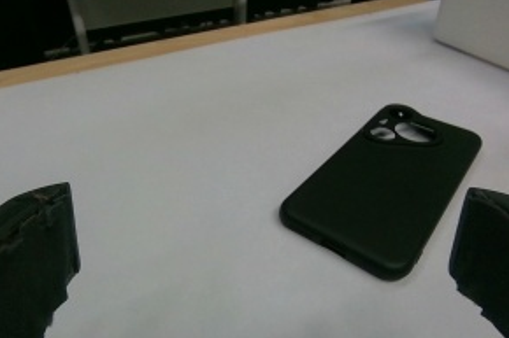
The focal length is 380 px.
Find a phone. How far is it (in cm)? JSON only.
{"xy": [365, 207], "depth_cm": 21.9}
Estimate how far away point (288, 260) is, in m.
0.202
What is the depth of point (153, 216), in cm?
22.6
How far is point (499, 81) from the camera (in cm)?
36.6
